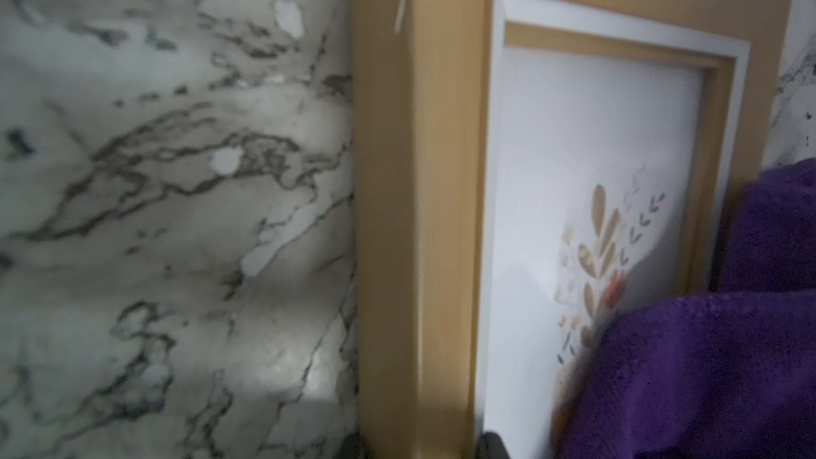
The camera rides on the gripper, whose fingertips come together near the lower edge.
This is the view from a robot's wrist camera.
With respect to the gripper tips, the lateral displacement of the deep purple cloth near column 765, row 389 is 9 cm right.
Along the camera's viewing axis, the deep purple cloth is 11 cm out.
